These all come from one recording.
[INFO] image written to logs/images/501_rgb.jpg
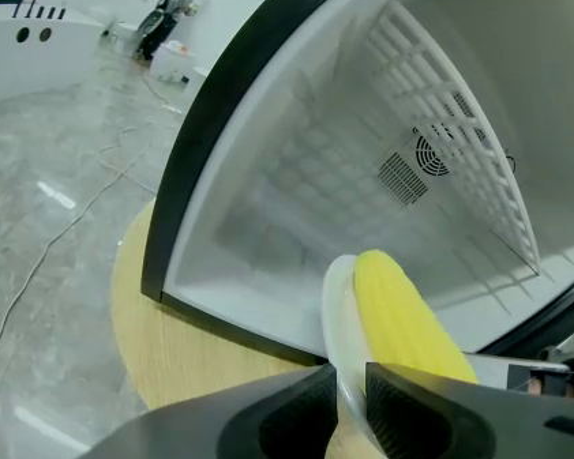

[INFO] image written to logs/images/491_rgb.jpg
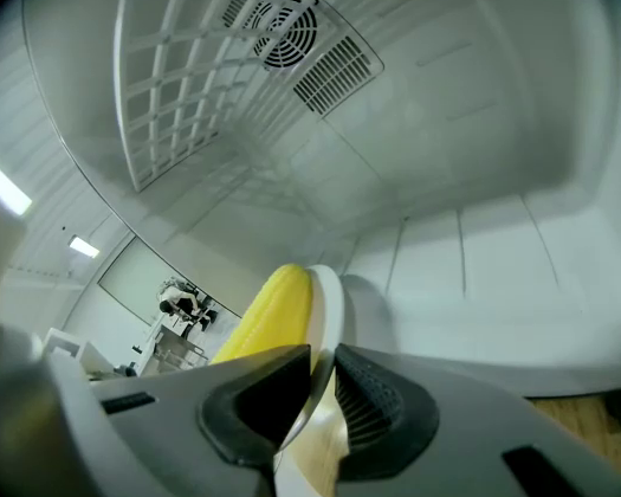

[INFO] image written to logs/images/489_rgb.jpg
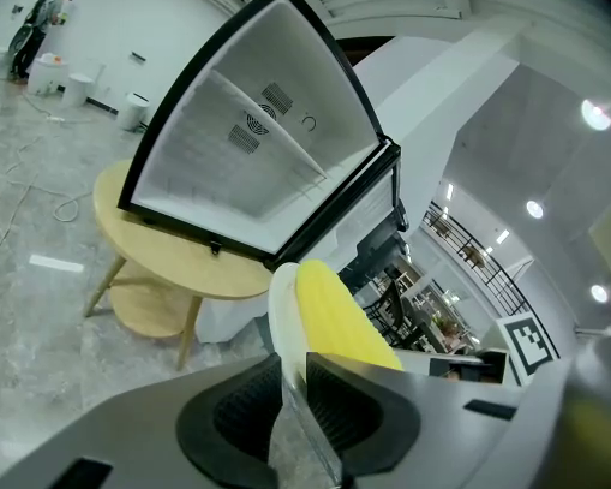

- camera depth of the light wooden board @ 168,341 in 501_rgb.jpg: 18.3 cm
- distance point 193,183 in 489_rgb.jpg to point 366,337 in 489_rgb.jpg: 55.2 cm
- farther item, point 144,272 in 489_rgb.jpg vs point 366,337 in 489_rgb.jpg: Point 144,272 in 489_rgb.jpg
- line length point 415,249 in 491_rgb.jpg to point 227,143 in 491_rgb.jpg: 30.9 cm
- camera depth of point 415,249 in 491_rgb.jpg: 15.9 cm
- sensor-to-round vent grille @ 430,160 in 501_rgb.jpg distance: 26.3 cm
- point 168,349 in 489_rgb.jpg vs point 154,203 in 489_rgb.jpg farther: Point 168,349 in 489_rgb.jpg
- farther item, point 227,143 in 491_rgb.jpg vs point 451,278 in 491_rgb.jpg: Point 227,143 in 491_rgb.jpg
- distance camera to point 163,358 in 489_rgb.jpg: 62.1 cm
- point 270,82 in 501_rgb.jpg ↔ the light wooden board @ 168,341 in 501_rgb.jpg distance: 22.5 cm
